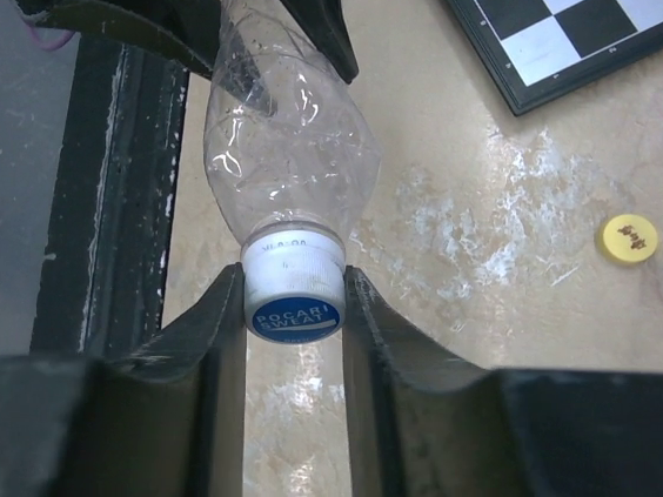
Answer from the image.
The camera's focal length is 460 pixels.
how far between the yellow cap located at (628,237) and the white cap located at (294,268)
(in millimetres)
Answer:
About 244 millimetres
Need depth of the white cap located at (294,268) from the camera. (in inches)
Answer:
About 5 inches
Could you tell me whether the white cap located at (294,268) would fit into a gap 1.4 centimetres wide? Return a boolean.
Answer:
False
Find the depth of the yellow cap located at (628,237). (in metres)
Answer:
About 0.27 metres
